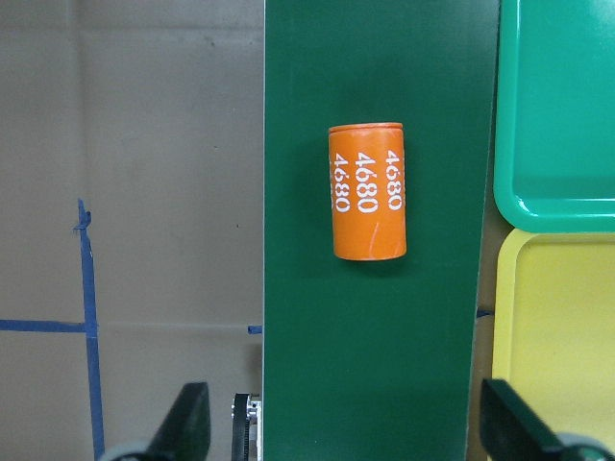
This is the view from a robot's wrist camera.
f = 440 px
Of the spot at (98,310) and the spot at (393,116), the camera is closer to the spot at (393,116).
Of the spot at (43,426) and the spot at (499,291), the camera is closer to the spot at (499,291).
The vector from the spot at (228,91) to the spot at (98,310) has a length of 22 cm.
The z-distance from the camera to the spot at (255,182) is 37 cm.
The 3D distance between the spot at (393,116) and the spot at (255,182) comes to 13 cm.
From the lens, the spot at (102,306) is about 39 cm away.
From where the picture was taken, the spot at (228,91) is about 36 cm away.
